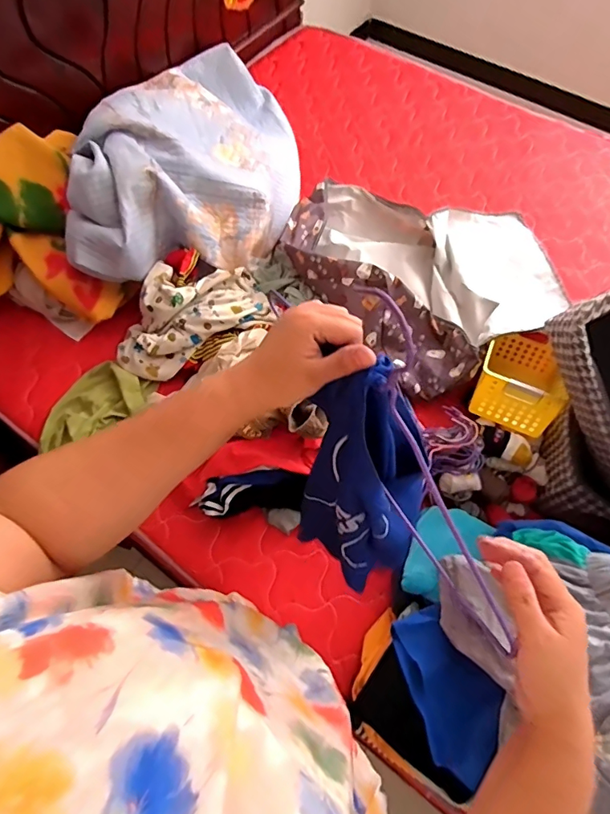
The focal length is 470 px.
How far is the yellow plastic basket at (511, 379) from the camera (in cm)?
107.3
